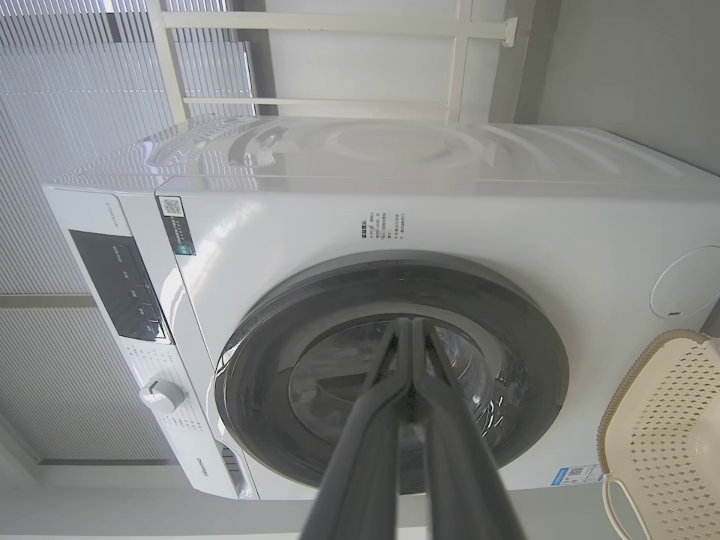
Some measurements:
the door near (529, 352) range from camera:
17.0in.
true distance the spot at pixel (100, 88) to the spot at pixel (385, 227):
54.3in.
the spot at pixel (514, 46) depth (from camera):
41.9in.
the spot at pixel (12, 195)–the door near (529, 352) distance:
73.6in.
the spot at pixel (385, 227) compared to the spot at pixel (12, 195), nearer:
The spot at pixel (385, 227).
